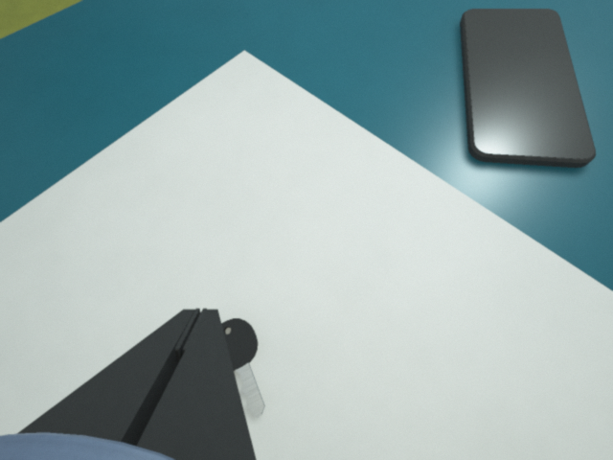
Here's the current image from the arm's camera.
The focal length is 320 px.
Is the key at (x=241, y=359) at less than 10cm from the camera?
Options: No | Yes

No

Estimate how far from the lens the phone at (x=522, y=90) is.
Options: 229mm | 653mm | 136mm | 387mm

229mm

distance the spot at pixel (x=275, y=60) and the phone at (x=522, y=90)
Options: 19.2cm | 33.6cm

19.2cm

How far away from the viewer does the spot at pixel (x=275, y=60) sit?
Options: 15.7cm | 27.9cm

27.9cm

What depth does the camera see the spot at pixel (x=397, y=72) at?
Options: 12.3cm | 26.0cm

26.0cm

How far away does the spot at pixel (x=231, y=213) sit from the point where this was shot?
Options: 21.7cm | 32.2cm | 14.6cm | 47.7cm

21.7cm

